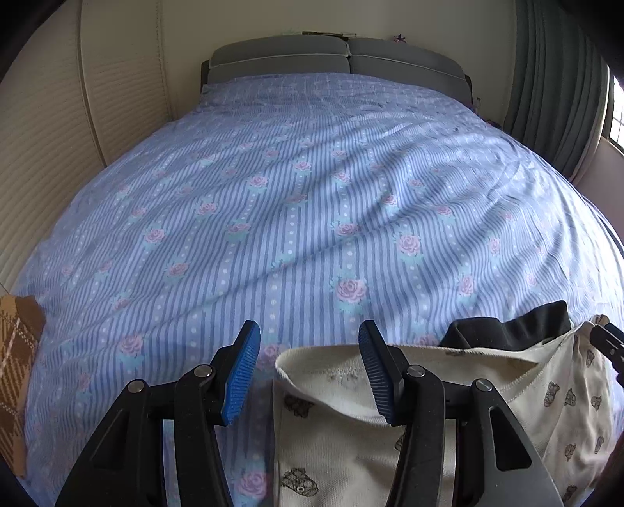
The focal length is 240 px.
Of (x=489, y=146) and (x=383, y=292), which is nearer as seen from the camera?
(x=383, y=292)

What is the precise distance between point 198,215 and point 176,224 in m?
0.03

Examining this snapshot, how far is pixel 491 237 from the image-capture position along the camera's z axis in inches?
7.65

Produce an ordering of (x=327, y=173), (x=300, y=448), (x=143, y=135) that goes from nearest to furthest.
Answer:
(x=300, y=448)
(x=327, y=173)
(x=143, y=135)

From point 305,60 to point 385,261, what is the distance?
1.51m

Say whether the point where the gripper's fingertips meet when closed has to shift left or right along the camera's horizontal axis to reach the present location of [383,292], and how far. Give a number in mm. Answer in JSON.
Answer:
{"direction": "right", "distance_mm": 53}

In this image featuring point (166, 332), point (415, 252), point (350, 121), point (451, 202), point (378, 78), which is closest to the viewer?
point (166, 332)

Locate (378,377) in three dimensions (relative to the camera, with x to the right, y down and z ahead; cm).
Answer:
(2.7, 4.3, 8.1)

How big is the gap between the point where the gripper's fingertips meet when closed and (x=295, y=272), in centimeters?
5.2

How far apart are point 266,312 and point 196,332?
0.165 feet

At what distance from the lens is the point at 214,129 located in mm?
481

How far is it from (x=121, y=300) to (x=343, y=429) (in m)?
0.20

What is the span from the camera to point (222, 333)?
14.4 cm

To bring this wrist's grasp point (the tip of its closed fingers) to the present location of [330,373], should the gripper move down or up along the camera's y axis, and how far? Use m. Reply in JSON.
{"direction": "down", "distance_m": 0.023}

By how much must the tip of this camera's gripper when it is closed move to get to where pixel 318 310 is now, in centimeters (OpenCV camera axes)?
(0.7, -0.5, 2.4)

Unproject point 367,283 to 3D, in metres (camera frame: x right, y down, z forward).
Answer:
(0.042, 0.013, 0.166)

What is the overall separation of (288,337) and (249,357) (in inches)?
1.86

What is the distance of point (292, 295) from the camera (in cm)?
16.1

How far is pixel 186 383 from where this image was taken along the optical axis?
0.218 feet

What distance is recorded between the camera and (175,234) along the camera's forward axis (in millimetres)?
220

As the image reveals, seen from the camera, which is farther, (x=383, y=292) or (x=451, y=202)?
(x=451, y=202)

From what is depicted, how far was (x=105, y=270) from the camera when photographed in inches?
7.46

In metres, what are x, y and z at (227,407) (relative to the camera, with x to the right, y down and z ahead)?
(-0.026, 0.046, 0.064)

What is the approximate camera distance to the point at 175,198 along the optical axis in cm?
26.5

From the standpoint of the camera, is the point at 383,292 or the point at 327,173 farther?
the point at 327,173

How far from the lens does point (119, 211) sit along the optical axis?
10.21 inches
